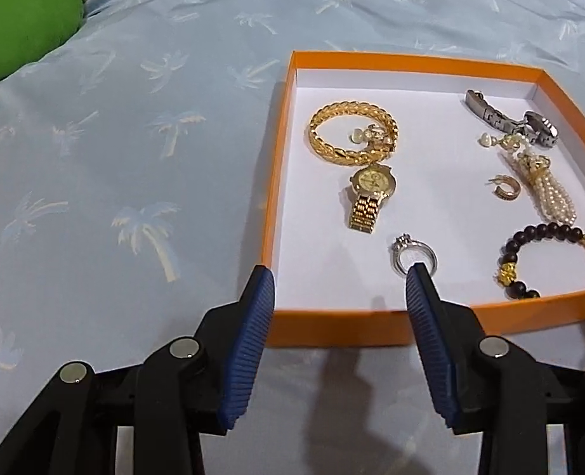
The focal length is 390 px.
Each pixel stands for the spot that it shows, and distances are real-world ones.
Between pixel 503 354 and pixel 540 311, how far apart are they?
79mm

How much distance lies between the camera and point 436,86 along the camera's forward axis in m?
0.266

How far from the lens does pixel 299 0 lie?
0.354 m

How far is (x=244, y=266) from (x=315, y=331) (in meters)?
0.055

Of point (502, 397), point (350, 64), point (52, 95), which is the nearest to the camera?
point (502, 397)

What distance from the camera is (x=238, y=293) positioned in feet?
0.567

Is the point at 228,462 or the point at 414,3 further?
the point at 414,3

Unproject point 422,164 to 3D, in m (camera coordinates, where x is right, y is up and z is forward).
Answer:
(0.078, 0.043, 0.222)

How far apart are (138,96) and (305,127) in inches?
5.58

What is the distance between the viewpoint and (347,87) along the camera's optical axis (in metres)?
0.274

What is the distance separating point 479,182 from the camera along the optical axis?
0.691 ft

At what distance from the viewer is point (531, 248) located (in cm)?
17.7

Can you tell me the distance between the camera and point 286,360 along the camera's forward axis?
0.498ft

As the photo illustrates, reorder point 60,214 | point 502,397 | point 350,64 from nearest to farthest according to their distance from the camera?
point 502,397 → point 60,214 → point 350,64

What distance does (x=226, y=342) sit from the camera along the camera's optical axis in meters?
0.088

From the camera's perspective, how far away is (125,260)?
184 mm

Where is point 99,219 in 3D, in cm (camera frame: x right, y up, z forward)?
(-10.9, 0.6, 20.1)

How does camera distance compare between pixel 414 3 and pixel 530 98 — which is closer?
pixel 530 98

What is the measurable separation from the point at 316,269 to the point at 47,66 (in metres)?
0.357

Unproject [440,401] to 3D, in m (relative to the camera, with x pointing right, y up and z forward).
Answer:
(0.031, -0.038, 0.077)

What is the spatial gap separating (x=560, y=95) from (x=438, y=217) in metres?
0.157

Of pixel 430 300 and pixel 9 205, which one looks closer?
pixel 430 300

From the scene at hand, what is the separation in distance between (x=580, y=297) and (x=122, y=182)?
24.5 cm
